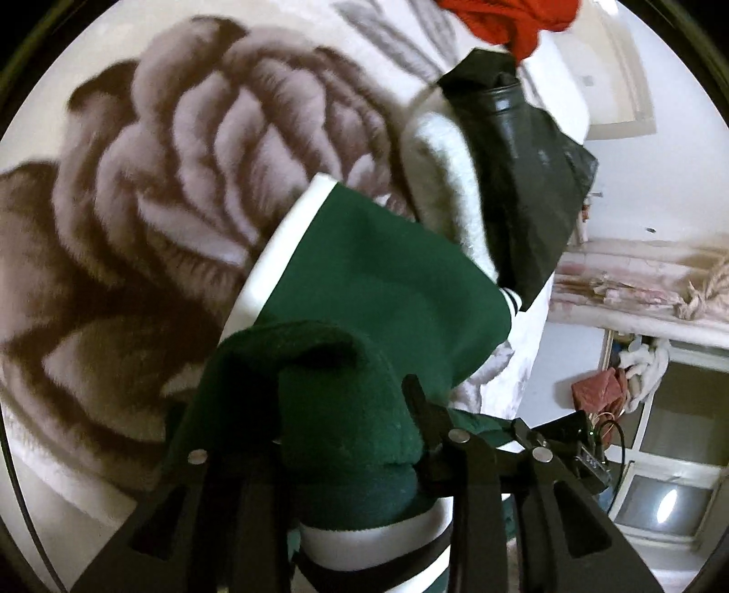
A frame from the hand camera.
viewer distance to the surface at [510, 222]: 25.7 cm
depth reading for the surface at [557, 286]: 137.0 cm
the surface at [219, 88] z-depth: 15.0 cm
the surface at [330, 113]/the surface at [528, 361] farther from lens: the surface at [528, 361]
